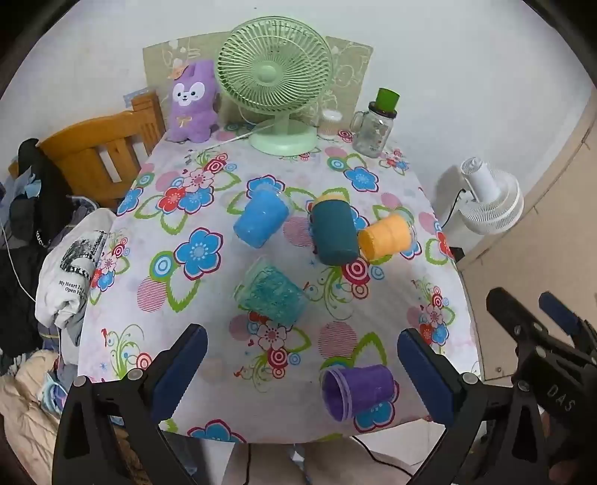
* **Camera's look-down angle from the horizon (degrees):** 56°
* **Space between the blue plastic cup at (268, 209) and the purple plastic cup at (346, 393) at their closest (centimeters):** 19.7 centimetres
